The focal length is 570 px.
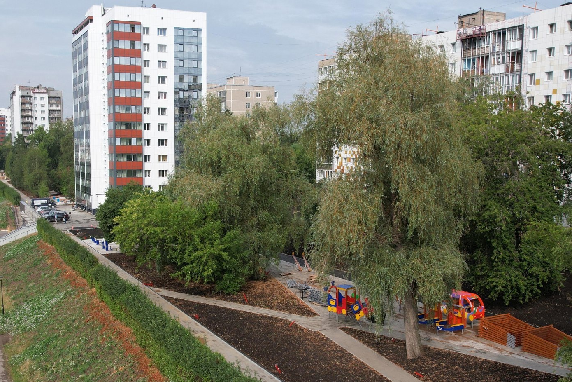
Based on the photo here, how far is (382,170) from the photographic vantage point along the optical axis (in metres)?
20.1

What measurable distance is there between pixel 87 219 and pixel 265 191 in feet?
129

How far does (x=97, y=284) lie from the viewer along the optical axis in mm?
30326

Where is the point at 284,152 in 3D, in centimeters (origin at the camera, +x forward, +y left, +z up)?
(3353, 20, 217)

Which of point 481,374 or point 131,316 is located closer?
point 481,374

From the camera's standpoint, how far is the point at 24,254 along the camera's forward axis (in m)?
49.2

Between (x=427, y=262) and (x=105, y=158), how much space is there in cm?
5668

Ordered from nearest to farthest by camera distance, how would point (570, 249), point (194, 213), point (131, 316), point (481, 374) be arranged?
1. point (570, 249)
2. point (481, 374)
3. point (131, 316)
4. point (194, 213)

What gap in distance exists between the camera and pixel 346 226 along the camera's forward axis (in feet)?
63.4

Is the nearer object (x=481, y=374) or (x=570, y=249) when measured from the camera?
(x=570, y=249)

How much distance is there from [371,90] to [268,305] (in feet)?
42.9

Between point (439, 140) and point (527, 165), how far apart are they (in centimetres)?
1256

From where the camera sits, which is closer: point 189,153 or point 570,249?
point 570,249

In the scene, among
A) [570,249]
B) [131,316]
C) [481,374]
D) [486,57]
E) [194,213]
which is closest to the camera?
[570,249]

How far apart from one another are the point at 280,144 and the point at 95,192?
146ft

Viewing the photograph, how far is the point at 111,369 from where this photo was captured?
2269 centimetres

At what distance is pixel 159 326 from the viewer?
2116 centimetres

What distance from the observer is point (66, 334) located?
27.9m

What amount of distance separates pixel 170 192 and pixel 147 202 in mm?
2871

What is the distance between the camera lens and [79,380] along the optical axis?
22.9m

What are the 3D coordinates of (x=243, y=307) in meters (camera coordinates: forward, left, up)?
(27.91, 2.15, -5.79)

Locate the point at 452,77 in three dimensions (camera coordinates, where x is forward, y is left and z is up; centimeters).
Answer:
(2259, -614, 417)

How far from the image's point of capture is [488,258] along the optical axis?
27902 mm
